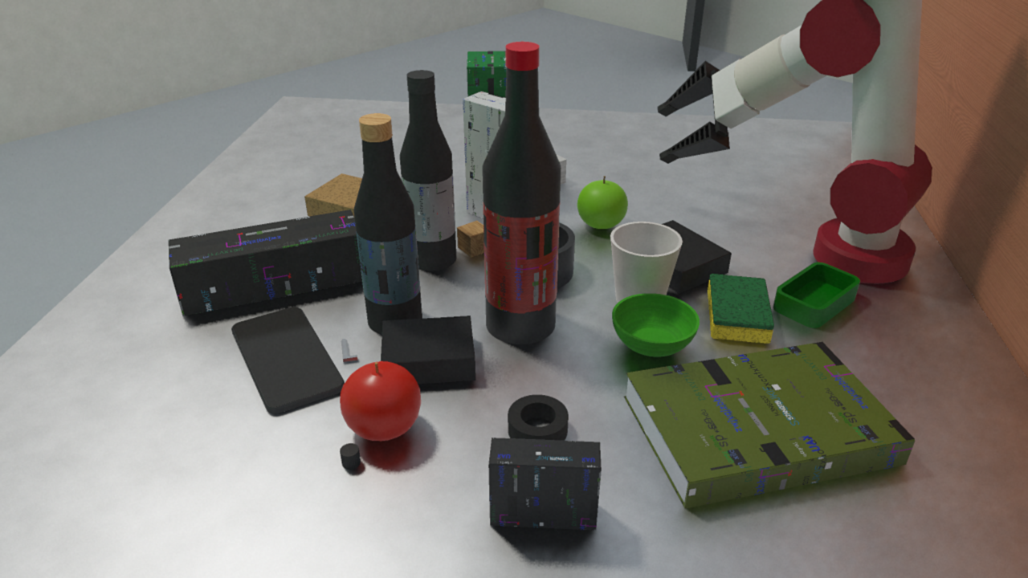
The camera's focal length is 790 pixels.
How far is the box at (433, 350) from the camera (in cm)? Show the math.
Physical size ≈ 9.0 cm
Edges: (381, 353), (473, 348)
Apparent size = √((473 - 381)² + (353 - 348)²) = 92 px
Distance from the camera = focal length × physical size / apparent size = 790 × 9.0 / 92 = 77.3 cm
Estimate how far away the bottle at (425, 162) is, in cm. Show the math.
Physical size ≈ 23.6 cm
Edges: (419, 70), (433, 270)
Apparent size = √((433 - 419)² + (270 - 70)²) = 200 px
Distance from the camera = focal length × physical size / apparent size = 790 × 23.6 / 200 = 93.2 cm
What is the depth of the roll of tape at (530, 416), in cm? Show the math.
Physical size ≈ 5.4 cm
Edges: (507, 415), (568, 418)
Apparent size = √((568 - 507)² + (418 - 415)²) = 61 px
Distance from the camera = focal length × physical size / apparent size = 790 × 5.4 / 61 = 69.9 cm
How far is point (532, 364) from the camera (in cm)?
80.0
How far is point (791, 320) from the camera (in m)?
0.864
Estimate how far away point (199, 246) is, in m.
0.872
